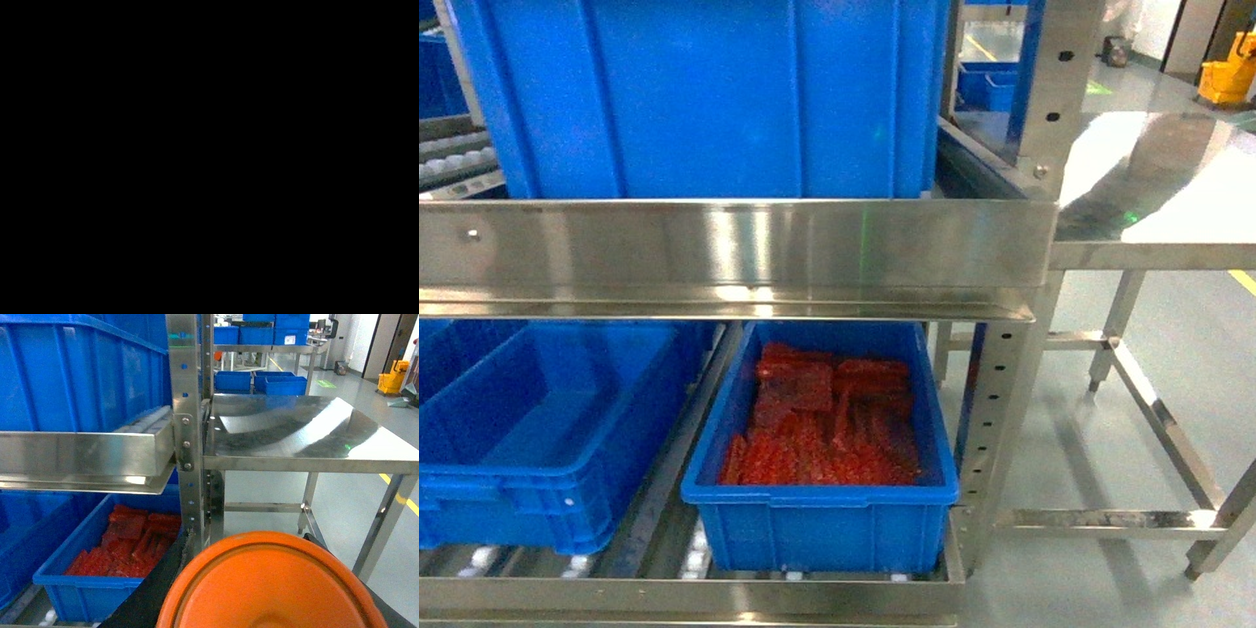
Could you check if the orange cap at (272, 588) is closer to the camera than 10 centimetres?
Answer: yep
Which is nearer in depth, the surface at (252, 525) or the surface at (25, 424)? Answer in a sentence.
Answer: The surface at (25, 424) is the nearer one.
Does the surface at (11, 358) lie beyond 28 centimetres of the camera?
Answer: yep
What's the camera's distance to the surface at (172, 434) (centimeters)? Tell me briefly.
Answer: Somewhere near 51.1 centimetres.
